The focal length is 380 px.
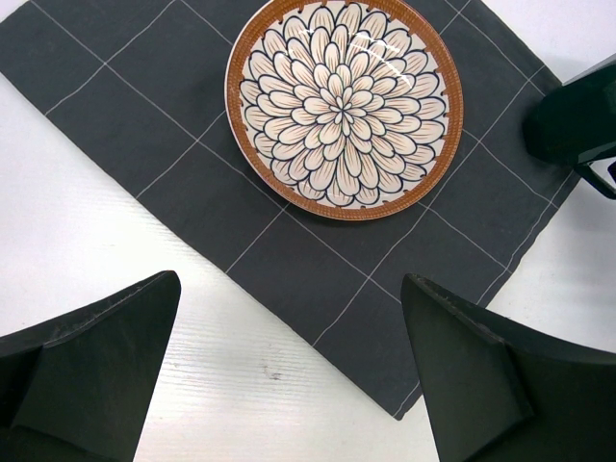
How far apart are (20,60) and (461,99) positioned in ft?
1.218

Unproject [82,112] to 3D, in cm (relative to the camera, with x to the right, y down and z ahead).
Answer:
(-18.4, -10.4, 30.8)

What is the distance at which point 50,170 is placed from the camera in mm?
305

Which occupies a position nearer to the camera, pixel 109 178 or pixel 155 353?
pixel 155 353

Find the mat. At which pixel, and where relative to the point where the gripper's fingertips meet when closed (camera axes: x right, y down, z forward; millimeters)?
(144, 125), offset (-129, -111, 166)

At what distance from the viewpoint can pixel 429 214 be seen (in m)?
0.350

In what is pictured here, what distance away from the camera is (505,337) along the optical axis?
0.081 meters

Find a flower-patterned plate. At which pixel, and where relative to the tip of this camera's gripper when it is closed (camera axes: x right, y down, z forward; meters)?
(345, 101), offset (0.043, -0.140, 0.191)

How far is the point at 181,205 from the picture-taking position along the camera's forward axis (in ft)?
1.035

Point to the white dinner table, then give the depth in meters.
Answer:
(96, 259), 0.307 meters

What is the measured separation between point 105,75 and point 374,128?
23.7cm

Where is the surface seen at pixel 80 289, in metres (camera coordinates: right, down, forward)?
(-0.182, 0.042, 0.304)

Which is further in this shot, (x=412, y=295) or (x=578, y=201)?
(x=578, y=201)

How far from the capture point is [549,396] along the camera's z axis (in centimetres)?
6.0

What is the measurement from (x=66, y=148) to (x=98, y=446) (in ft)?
0.946

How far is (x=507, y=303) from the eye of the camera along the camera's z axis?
0.363 meters

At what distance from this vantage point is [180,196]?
0.316m

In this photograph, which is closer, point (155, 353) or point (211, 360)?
point (155, 353)

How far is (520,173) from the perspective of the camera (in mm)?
369

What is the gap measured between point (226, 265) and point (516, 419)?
27.1cm
